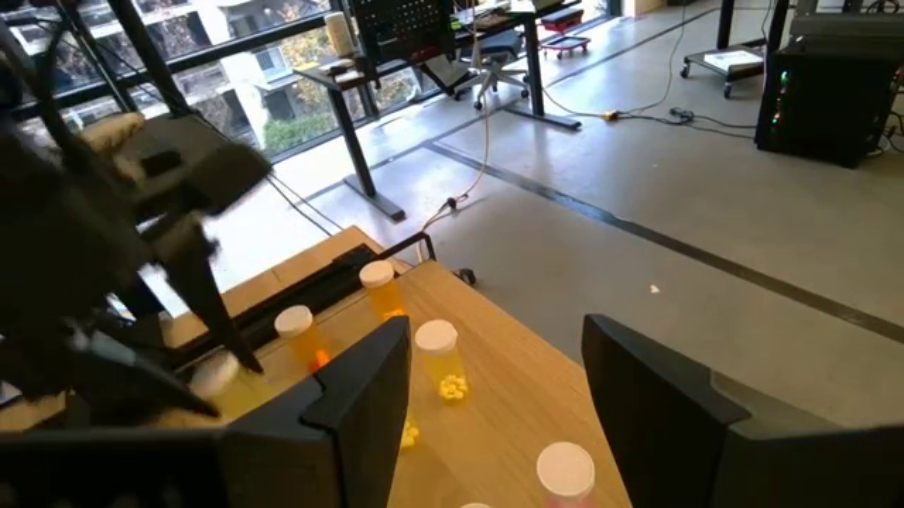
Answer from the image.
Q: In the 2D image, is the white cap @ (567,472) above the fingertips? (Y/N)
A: N
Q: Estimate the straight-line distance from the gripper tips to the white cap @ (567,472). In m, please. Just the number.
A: 0.133
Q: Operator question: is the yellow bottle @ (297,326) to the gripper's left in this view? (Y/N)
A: Y
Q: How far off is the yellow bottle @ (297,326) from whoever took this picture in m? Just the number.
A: 0.333
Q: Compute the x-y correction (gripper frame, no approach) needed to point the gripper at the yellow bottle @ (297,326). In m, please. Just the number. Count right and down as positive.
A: (-0.130, 0.111)
